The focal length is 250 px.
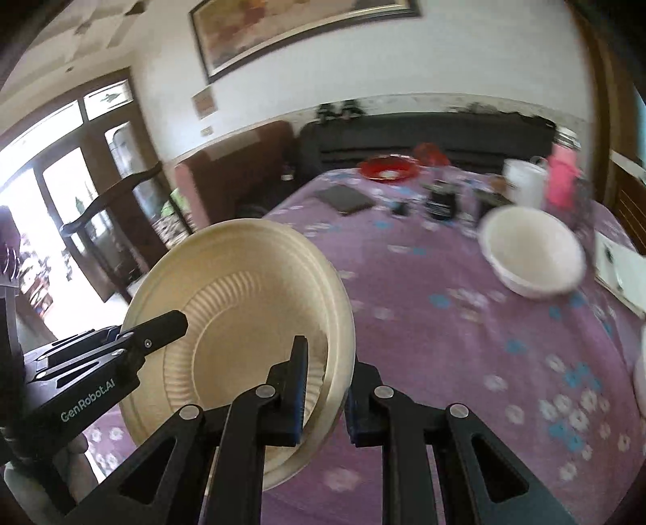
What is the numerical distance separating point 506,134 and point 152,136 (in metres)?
3.75

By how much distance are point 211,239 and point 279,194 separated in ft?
4.52

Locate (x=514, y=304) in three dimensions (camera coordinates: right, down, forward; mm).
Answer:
(235, 32, 228)

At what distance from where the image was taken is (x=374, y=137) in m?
1.33

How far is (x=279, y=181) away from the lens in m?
1.55

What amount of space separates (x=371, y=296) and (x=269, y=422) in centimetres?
24.8

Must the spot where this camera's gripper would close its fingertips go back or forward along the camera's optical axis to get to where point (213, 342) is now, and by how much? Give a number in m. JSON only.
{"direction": "forward", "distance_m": 0.030}

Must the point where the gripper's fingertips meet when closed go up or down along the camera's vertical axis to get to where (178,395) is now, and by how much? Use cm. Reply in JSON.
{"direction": "down", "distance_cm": 4.3}

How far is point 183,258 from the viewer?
15.0 centimetres

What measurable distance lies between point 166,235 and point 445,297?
218.0 centimetres

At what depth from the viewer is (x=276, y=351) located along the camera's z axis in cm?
15.0

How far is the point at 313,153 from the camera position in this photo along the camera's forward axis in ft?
5.03

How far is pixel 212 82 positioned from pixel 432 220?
2460 mm

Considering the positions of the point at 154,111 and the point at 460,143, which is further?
the point at 154,111

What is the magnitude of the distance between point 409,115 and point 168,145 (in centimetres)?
280.9

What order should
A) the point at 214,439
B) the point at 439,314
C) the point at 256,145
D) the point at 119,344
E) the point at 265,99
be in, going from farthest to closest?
the point at 265,99
the point at 256,145
the point at 439,314
the point at 119,344
the point at 214,439

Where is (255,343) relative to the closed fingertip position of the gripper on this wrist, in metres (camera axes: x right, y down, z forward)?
(-0.043, 0.006, 0.026)

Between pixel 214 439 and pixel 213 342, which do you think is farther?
pixel 213 342

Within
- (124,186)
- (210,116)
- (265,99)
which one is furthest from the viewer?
(210,116)

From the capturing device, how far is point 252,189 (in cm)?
150.7

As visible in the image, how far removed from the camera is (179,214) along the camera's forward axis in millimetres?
811

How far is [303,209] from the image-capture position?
1.743ft

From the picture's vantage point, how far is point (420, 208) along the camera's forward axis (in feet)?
1.44

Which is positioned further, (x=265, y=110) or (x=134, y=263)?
(x=134, y=263)

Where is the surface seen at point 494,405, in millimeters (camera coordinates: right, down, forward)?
(156, 113, 158)

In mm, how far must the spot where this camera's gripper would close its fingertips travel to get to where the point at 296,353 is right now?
31

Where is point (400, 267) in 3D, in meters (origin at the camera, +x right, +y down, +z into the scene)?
(0.112, -0.015, 0.328)
